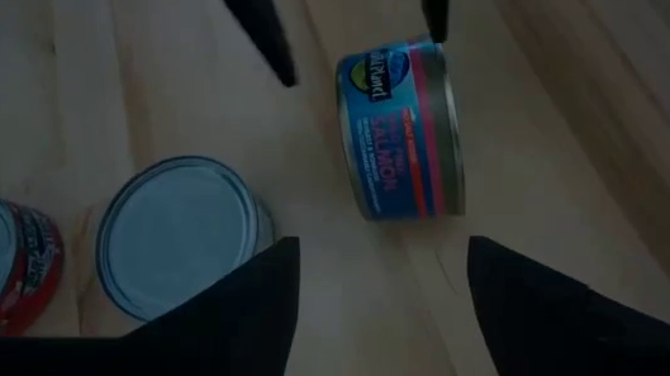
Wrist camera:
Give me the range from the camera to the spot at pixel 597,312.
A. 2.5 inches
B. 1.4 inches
A
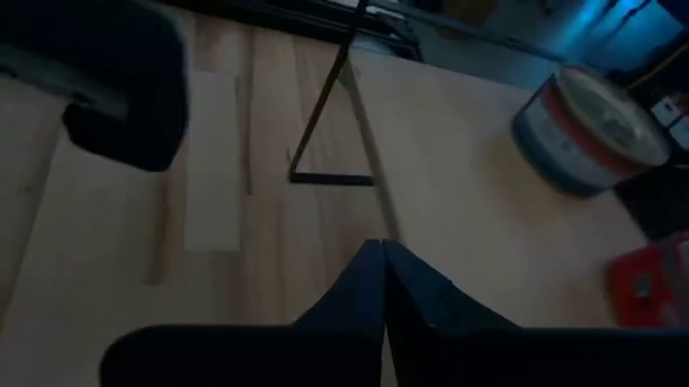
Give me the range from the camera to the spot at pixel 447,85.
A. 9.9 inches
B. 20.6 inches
A
